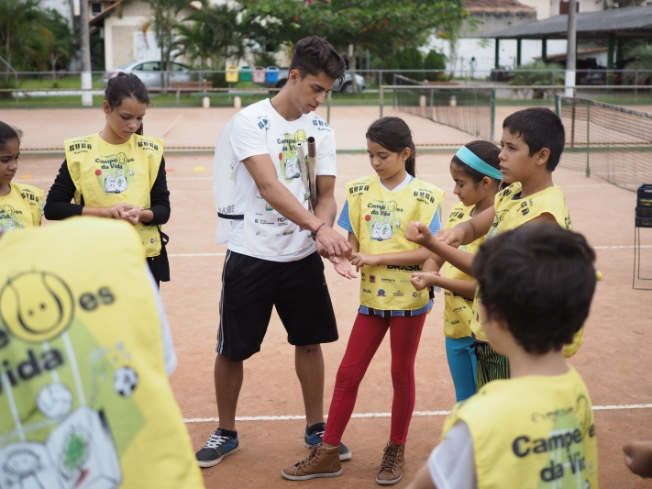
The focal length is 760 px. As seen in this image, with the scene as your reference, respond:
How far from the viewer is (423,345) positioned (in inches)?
254

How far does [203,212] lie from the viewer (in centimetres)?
1189

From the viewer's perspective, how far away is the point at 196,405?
17.2 feet

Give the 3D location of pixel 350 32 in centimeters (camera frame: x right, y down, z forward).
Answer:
(114, -973, 3489)

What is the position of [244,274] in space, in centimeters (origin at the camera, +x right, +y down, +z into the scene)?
(-46, 17, 432)

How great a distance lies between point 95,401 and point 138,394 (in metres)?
0.09

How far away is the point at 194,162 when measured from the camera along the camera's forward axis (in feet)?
56.8

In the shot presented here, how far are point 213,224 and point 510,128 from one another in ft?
26.4

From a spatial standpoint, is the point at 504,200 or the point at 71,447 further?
the point at 504,200

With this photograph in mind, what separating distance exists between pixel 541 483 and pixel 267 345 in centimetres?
462

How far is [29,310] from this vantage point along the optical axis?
157 centimetres

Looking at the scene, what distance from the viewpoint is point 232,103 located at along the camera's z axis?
2694 centimetres

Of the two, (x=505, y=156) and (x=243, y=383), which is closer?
(x=505, y=156)

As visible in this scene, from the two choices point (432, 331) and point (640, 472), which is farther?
point (432, 331)

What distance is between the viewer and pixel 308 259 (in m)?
4.46

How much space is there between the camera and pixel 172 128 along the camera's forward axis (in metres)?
21.9

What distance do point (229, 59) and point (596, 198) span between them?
2752 centimetres

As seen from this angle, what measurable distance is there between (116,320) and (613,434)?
4.03 metres

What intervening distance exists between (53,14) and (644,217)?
47.7m

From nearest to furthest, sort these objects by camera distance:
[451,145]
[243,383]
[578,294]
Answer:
[578,294] → [243,383] → [451,145]

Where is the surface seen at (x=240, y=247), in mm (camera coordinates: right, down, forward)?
(-489, 16, 4344)

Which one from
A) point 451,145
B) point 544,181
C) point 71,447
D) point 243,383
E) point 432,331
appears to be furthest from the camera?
point 451,145

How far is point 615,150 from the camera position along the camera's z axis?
18.3m
